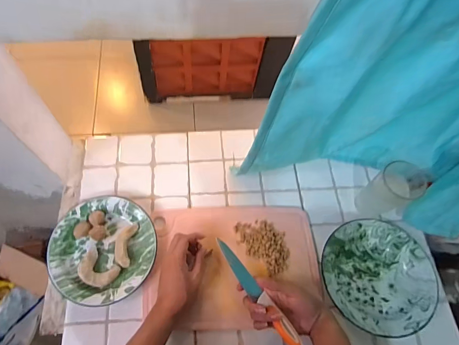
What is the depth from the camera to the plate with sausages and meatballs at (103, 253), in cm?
63.3
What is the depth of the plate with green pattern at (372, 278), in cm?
61.3
